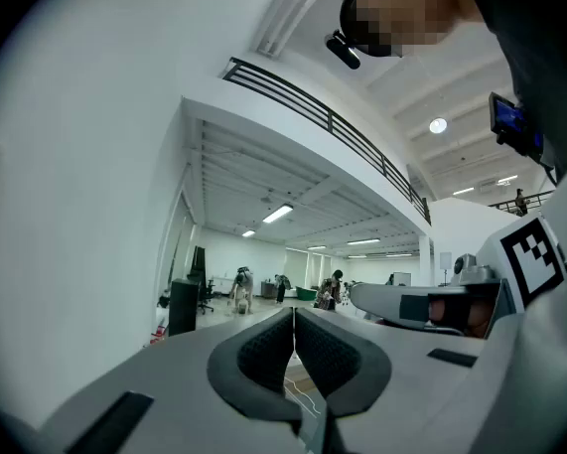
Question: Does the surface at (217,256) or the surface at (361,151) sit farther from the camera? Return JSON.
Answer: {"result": "surface at (217,256)"}

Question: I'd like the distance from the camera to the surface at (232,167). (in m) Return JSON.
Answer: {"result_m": 2.31}

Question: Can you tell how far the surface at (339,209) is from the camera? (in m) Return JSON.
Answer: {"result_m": 3.17}

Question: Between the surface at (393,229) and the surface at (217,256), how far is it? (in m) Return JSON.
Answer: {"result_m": 6.18}

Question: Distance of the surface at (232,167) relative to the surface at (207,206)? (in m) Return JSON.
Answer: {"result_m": 2.24}

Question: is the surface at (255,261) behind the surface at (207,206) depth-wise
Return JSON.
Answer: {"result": true}

